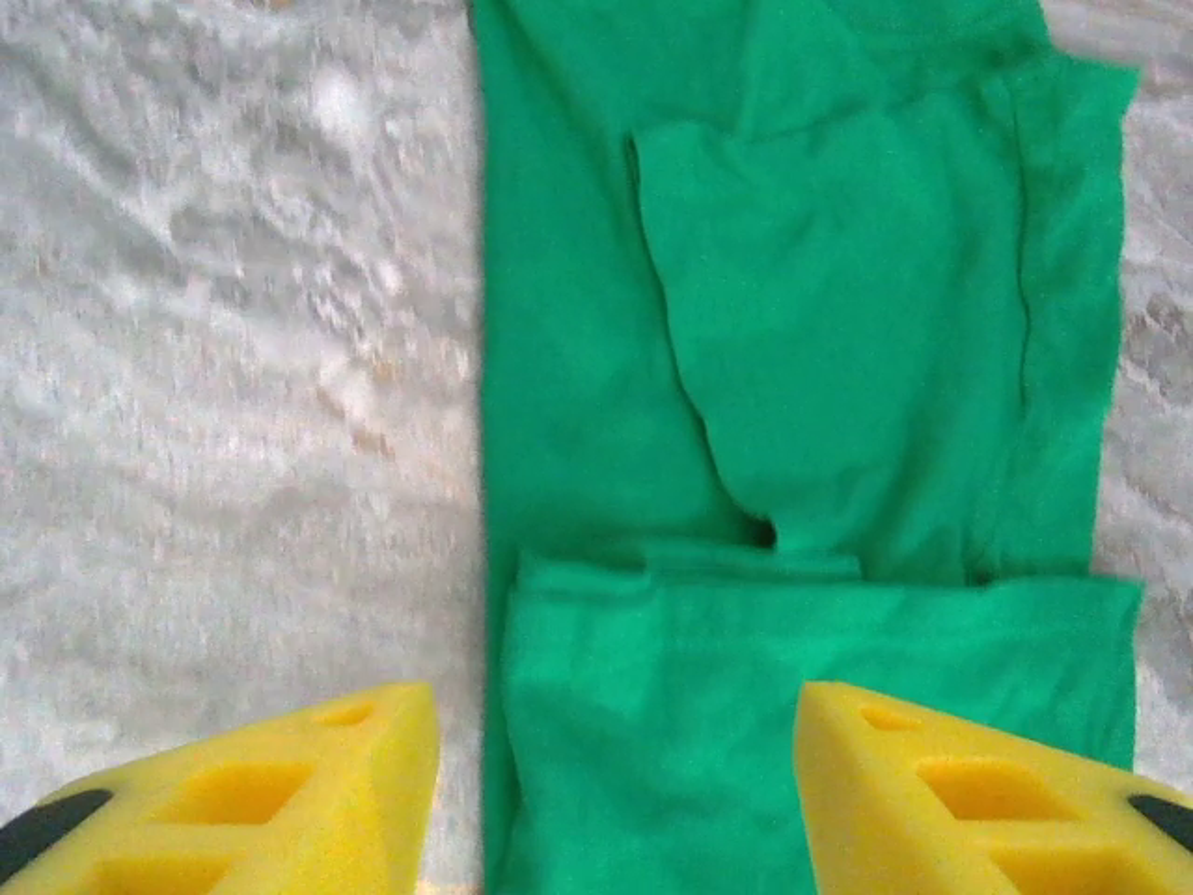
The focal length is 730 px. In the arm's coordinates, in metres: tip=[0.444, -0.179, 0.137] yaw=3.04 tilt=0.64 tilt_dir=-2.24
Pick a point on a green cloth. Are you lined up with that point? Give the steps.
Green cloth: at (802, 237)
Going straight down, the gripper lands at: (457, 609)
Error right in the image ~ 0.111 m
Error up in the image ~ 0.117 m
Image right, in the arm's axes = (cos(yaw), sin(yaw)) = (cos(3.04), sin(3.04)) = (-0.995, 0.101)
Image up, in the arm's axes = (-sin(yaw), cos(yaw)) = (-0.101, -0.995)
Move = error right * image right + error up * image up = 0.111 * (-0.995, 0.101) + 0.117 * (-0.101, -0.995) = (-0.122, -0.105) m
Target = tip + move = (0.444, -0.179) + (-0.122, -0.105) = (0.322, -0.284) m
Distance to move = sqrt((-0.122)**2 + (-0.105)**2) = 0.161 m
Lined up (within 0.02 m)? 0.161 >= 0.02, so no
